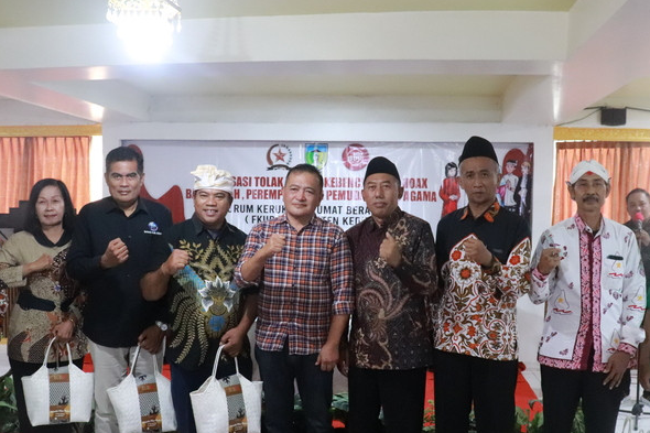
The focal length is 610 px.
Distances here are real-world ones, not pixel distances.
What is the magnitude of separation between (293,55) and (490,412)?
211 cm

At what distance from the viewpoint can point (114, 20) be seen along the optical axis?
2.41 meters

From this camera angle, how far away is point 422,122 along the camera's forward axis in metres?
5.54

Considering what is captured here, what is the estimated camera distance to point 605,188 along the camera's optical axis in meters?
2.21

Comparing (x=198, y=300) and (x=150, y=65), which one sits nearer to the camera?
(x=198, y=300)

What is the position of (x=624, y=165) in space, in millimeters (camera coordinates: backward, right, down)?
(-5595, 2747, -464)

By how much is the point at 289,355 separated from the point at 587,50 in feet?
6.69

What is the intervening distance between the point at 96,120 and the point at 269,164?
5.49 ft

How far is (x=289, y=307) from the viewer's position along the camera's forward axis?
2261 mm

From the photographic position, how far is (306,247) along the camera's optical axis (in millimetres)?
2268

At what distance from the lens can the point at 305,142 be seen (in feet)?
18.5

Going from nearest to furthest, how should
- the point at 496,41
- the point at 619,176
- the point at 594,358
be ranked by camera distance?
the point at 594,358 < the point at 496,41 < the point at 619,176

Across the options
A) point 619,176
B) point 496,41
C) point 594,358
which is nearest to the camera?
point 594,358

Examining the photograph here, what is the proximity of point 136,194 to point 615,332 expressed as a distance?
1.86 m

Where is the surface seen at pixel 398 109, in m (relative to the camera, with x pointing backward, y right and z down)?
(-5.65, 0.68, -0.98)

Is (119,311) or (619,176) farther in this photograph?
(619,176)

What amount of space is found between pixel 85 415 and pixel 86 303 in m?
0.44

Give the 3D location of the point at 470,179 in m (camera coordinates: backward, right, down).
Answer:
(-2.25, 0.54, -0.14)

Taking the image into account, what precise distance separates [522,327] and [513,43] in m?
2.94

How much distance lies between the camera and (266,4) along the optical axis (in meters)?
3.17

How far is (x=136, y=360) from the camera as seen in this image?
2385 millimetres

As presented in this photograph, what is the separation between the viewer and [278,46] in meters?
3.37

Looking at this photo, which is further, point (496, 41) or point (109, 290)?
point (496, 41)
